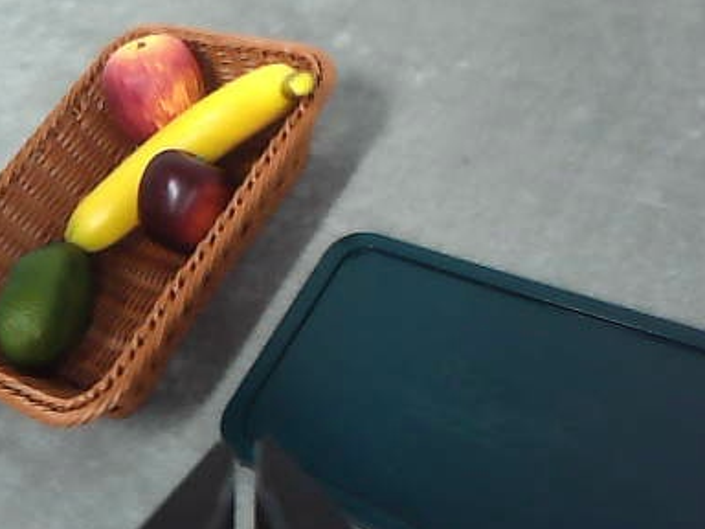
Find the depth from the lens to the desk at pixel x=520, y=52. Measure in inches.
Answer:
It's roughly 22.4in from the lens.
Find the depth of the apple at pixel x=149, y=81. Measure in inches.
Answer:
It's roughly 22.2in from the lens.
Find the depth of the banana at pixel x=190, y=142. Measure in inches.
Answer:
It's roughly 20.9in from the lens.
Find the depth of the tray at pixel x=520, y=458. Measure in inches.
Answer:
It's roughly 15.9in from the lens.
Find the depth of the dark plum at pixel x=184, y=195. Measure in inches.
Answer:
It's roughly 19.4in from the lens.
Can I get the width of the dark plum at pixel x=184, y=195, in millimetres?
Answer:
roughly 53mm
